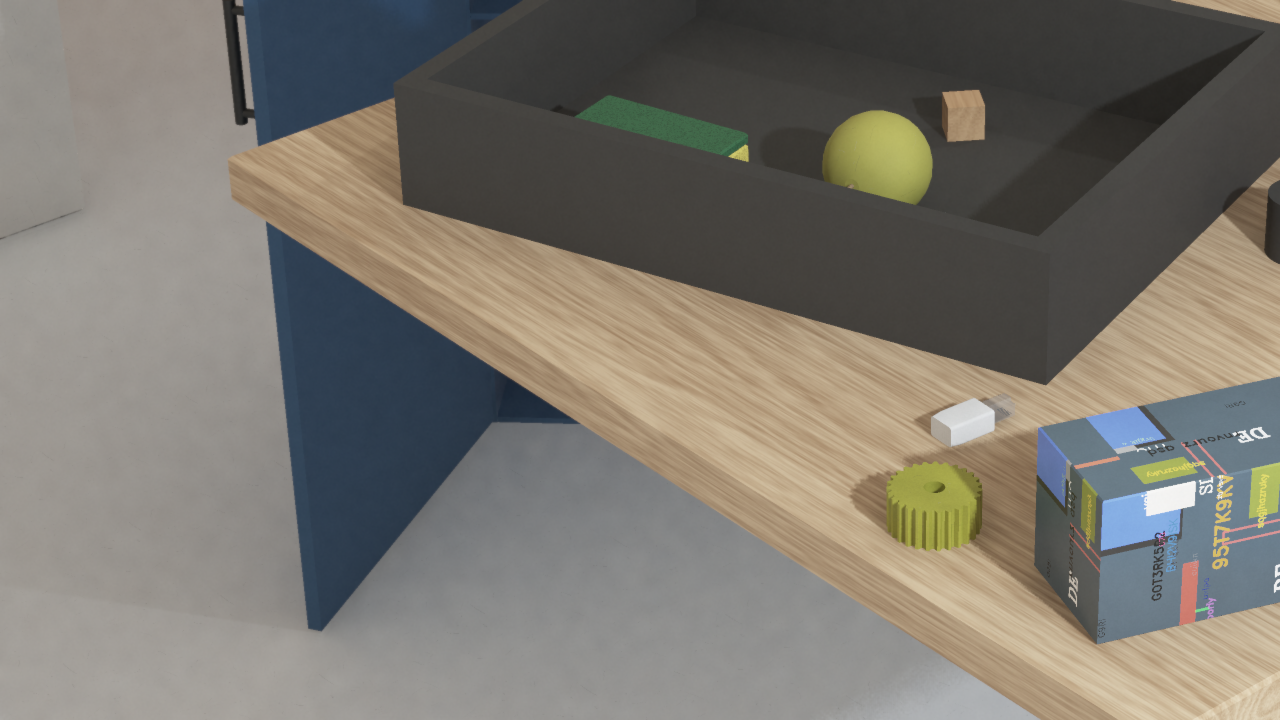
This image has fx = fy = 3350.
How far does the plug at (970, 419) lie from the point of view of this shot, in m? 1.63 metres
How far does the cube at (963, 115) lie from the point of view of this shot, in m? 1.90 metres
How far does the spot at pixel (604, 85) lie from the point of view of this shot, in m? 1.99 metres
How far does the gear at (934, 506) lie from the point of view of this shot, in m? 1.55 metres
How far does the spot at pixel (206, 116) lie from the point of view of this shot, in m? 4.03 metres
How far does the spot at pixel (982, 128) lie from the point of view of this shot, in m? 1.90 metres
